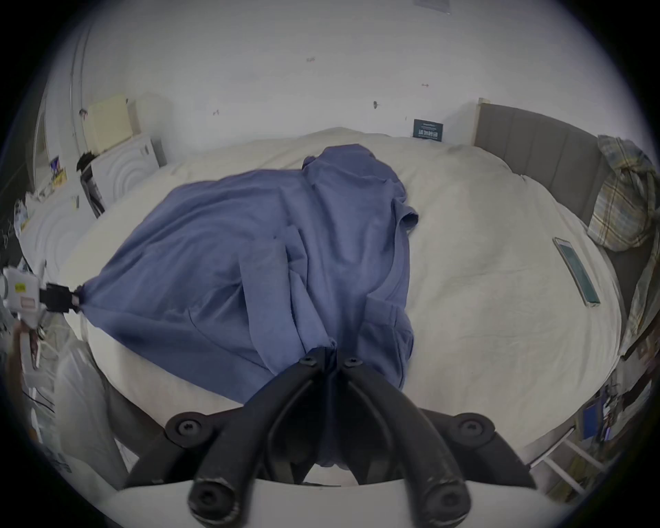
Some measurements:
**For this image, determine the depth of the spot at pixel (300, 290). Use centimetres.**
That's 16.3 centimeters.

**Need depth of the spot at pixel (328, 107) from the camera. Use centimetres.**
85.0 centimeters.

**Give me the depth of the spot at pixel (480, 306). Use centimetres.**
About 15.8 centimeters from the camera.

**Do you think the spot at pixel (201, 262) or the spot at pixel (453, 231) is closer to the camera?**
Should be the spot at pixel (201, 262).

**What distance is the spot at pixel (264, 158) from the camera at, in centimetres?**
Roughly 53.6 centimeters.

**Estimate the distance between the camera and the spot at pixel (308, 118). Use centimetres.**
90.4 centimeters from the camera.

**Estimate the real-world distance between the spot at pixel (201, 262) and the spot at pixel (308, 118). Use centimetres.**
Straight line: 107.9 centimeters.

